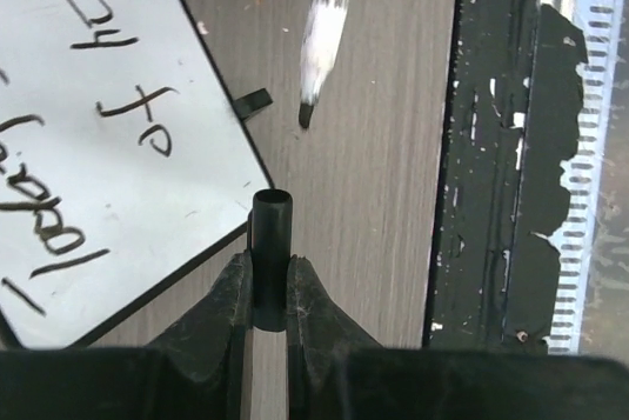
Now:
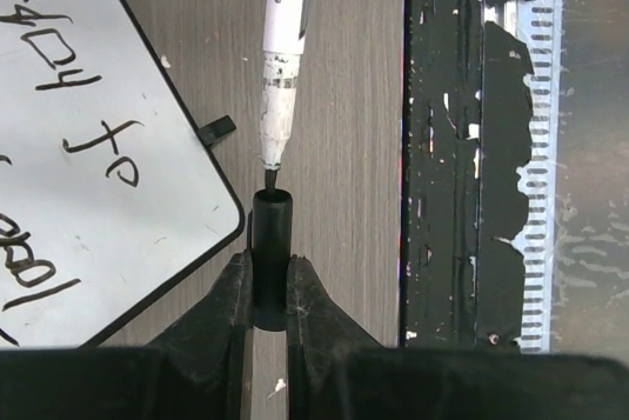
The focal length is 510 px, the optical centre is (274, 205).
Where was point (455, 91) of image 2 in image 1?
[503, 76]
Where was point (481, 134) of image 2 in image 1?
[526, 124]
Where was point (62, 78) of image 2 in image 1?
[98, 37]
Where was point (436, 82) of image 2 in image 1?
[484, 66]
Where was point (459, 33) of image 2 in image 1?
[512, 15]
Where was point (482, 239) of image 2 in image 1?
[518, 233]
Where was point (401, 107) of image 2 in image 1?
[445, 90]
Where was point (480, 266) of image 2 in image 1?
[513, 261]
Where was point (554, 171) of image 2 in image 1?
[600, 167]
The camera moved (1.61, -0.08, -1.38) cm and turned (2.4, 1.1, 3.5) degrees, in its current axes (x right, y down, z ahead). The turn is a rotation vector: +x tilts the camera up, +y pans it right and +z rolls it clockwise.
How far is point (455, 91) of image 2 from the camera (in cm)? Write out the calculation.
Match in image 1: (503, 76)
Lens distortion: small
With the camera's turn undone = (503, 76) rotated by (-2.4, -1.1, -3.5) degrees = (482, 86)
Parallax in x = 482 - 455 = 27 px
Pixels from centre = 482 - 274 = 208 px
Depth = (focal length * move right - pixels from centre * move ahead) / parallax = (510 * 1.61 - 208 * (-1.38)) / 27 = (821.1 - (-287.04)) / 27 = 1108.14 / 27 = 41.0 cm
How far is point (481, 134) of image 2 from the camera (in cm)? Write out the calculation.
Match in image 1: (526, 124)
Lens distortion: small
With the camera's turn undone = (526, 124) rotated by (-2.4, -1.1, -3.5) degrees = (508, 132)
Parallax in x = 508 - 481 = 27 px
Pixels from centre = 508 - 274 = 234 px
Depth = (focal length * move right - pixels from centre * move ahead) / parallax = (510 * 1.61 - 234 * (-1.38)) / 27 = (821.1 - (-322.92)) / 27 = 1144.02 / 27 = 42.4 cm
